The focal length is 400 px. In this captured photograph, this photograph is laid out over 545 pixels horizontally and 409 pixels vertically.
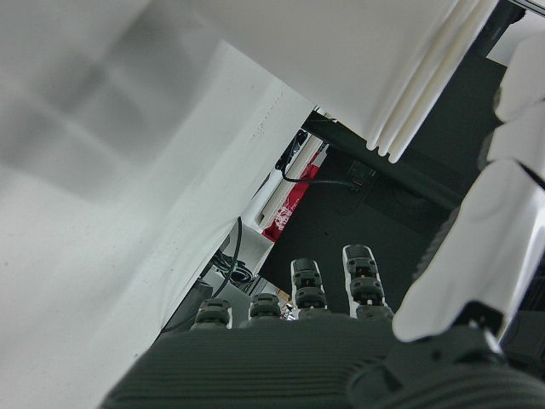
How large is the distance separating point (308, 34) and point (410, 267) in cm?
56.1

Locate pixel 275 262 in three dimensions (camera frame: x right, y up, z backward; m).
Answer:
(0.003, -0.099, -0.704)

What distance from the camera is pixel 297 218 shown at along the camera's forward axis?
69.9 cm

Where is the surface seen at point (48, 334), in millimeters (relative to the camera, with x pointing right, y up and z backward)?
(-135, -76, -236)

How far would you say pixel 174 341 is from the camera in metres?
0.099

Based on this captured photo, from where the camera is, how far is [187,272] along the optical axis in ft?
1.369

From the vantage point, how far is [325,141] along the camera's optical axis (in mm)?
616

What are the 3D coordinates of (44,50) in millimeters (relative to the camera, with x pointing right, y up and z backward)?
(-77, 52, -132)

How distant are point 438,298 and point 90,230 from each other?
189 millimetres

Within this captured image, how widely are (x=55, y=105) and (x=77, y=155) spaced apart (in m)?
0.030

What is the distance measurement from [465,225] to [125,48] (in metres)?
0.148

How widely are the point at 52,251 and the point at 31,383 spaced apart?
11.6 cm

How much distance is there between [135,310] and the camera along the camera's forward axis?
344 millimetres

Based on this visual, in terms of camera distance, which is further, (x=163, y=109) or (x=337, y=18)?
(x=163, y=109)

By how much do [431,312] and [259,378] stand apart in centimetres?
3.8

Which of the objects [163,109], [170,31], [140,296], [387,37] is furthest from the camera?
[140,296]

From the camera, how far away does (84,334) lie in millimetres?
280

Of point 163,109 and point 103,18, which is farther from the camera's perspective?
point 163,109

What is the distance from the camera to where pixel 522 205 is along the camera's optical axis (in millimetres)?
75

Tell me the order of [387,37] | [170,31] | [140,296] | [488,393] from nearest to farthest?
1. [488,393]
2. [387,37]
3. [170,31]
4. [140,296]

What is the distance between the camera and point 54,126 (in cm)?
15.3

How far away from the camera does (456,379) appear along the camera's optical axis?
6.9 cm
